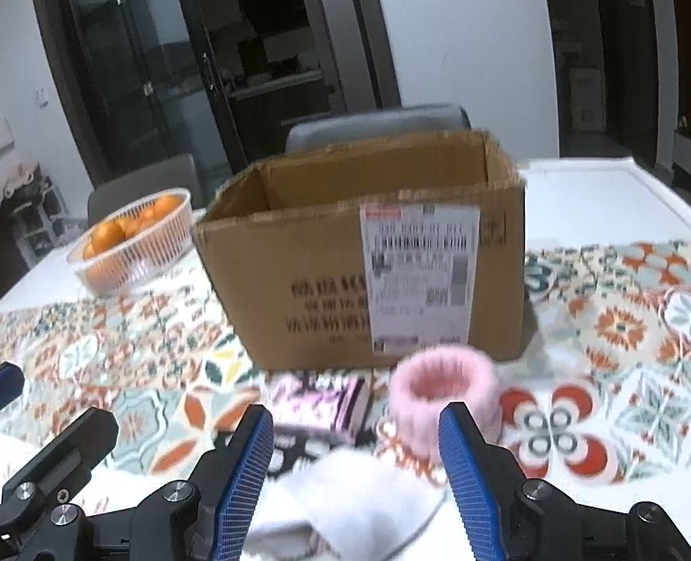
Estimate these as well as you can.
For the surface at column 651, row 240 versus the surface at column 332, row 418, the deeper object is the surface at column 651, row 240.
Between the surface at column 324, row 489 and the surface at column 501, row 35, the one more in the foreground is the surface at column 324, row 489.
As for the surface at column 49, row 416 and the surface at column 303, row 56, the farther away is the surface at column 303, row 56.
